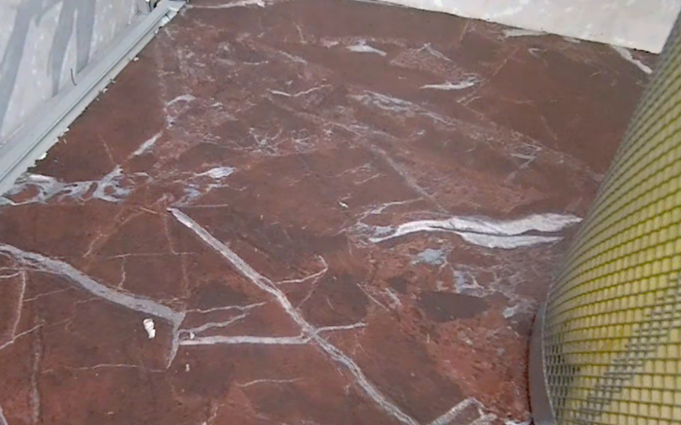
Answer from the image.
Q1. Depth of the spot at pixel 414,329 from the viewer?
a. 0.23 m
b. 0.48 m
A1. a

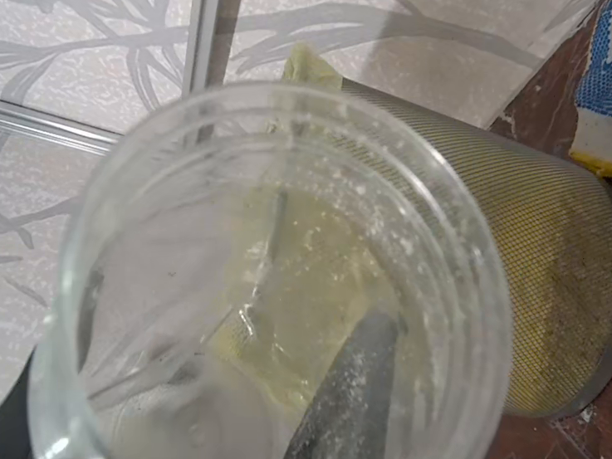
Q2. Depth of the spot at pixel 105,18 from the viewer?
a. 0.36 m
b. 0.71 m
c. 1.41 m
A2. b

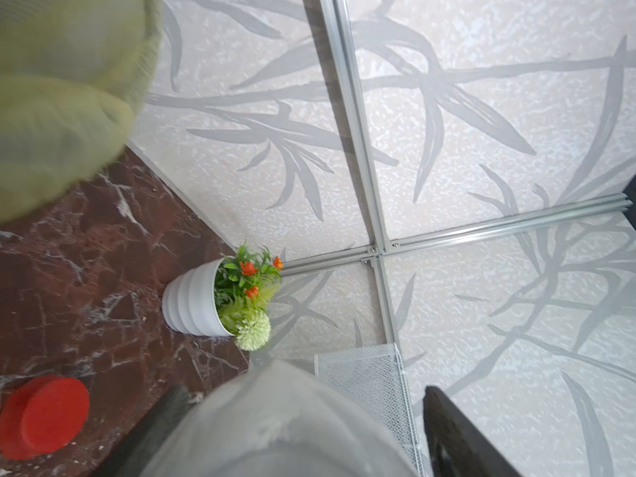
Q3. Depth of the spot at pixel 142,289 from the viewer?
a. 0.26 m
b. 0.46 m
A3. b

